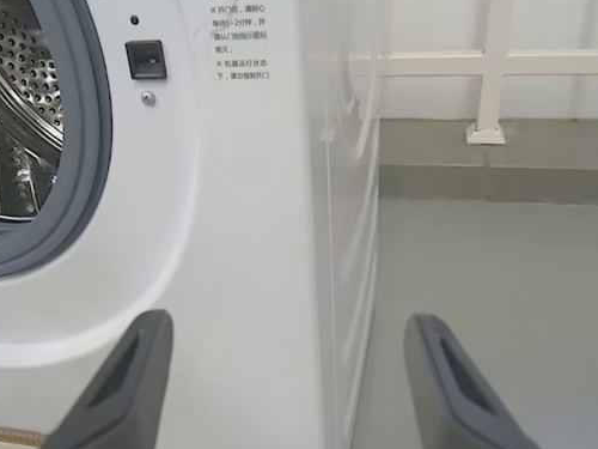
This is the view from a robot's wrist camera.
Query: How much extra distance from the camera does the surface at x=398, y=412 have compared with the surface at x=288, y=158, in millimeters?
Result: 343 millimetres
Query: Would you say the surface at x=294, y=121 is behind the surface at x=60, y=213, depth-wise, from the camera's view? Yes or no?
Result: no
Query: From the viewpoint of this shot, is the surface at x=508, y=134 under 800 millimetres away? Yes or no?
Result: no
